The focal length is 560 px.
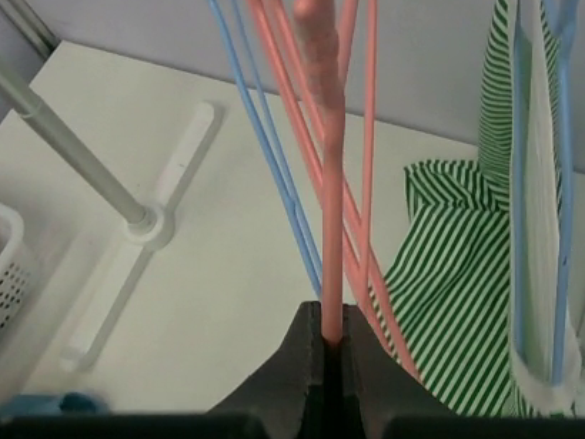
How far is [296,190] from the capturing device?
0.690 metres

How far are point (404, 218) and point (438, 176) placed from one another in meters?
0.063

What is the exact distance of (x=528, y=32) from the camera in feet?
1.024

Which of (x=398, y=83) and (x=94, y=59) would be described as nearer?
(x=398, y=83)

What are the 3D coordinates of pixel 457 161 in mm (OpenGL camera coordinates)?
(192, 67, -641)

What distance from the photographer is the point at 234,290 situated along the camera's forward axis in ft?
2.125

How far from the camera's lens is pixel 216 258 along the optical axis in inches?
26.40

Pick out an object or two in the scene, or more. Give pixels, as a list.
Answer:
- bare pink hanger (317, 62)
- blue hanger (562, 104)

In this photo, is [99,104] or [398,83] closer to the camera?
[398,83]

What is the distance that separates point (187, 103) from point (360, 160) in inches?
10.35

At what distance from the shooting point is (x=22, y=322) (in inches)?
27.15

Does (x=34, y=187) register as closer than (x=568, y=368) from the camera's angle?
No

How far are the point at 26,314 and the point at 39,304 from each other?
19mm

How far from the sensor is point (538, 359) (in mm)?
219

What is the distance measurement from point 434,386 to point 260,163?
13.68 inches

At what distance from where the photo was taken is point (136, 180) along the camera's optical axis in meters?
0.749

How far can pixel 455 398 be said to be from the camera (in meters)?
0.534

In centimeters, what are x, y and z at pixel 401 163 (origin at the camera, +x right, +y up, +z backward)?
(13.3, 6.8, -67.4)
